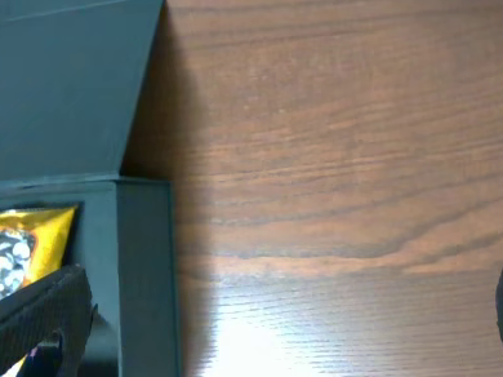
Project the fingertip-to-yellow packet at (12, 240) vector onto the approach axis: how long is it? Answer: 20 cm
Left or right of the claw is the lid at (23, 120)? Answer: left
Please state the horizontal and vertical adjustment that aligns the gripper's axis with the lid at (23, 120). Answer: 20 cm to the left, 5 cm down
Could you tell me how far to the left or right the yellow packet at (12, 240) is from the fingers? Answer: 22 cm to the left
